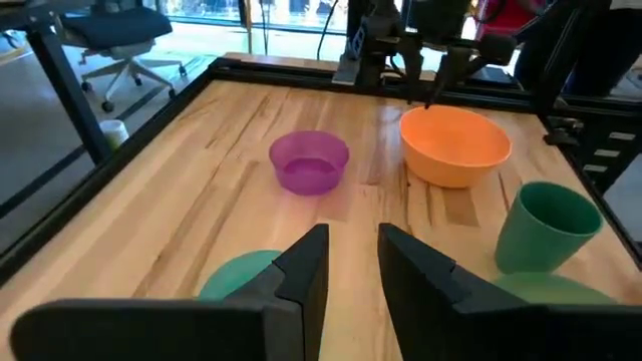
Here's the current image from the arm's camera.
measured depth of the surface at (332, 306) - 35.3 cm.
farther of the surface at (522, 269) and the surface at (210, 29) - The surface at (210, 29).
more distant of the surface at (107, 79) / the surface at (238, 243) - The surface at (107, 79).
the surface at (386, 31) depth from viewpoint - 45.1 cm.
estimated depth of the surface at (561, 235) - 31.8 cm.
